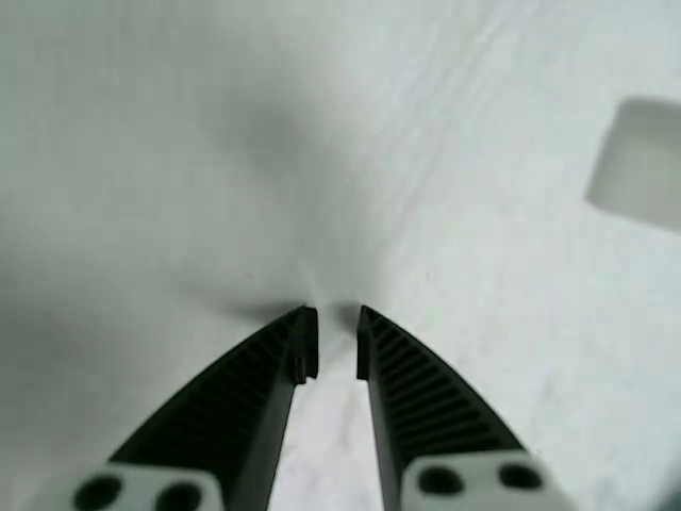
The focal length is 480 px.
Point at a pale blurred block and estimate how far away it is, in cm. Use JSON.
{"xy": [638, 176], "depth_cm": 15.5}
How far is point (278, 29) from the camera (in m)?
0.133
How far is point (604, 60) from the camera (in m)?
0.143
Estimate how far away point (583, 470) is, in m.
0.188
